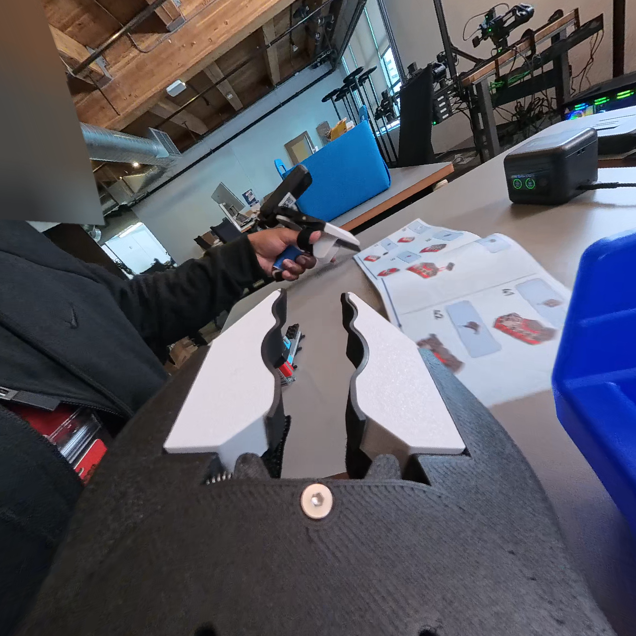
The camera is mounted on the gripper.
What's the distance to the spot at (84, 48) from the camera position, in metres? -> 3.206 metres
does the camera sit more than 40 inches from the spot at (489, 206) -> No
